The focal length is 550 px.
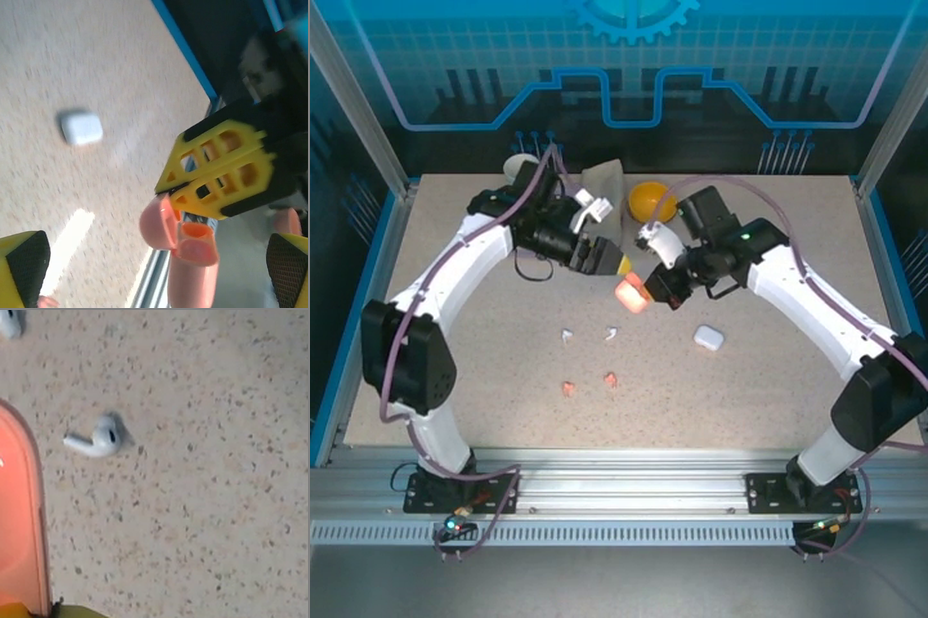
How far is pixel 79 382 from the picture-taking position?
312 mm

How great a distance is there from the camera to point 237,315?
0.314 metres

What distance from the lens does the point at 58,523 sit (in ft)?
0.990

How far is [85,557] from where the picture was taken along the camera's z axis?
299 mm

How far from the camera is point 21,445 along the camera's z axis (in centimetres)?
7.2

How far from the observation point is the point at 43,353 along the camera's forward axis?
1.033 feet

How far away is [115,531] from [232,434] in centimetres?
8.1

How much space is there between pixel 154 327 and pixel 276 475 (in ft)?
0.345

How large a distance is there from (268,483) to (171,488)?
0.162 ft

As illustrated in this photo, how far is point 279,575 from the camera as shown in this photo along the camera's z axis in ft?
0.967

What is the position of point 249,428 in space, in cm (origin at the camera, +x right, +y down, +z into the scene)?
(4.9, -1.9, 30.5)

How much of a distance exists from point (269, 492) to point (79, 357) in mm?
127

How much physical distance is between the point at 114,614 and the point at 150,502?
2.47 inches

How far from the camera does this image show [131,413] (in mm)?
308

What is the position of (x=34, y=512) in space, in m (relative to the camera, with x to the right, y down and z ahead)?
(-0.017, 0.007, 0.075)

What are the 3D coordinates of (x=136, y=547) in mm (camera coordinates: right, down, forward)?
(-10, 45, 298)

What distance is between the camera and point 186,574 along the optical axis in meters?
0.296

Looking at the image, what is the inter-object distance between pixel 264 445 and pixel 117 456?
7.8 centimetres
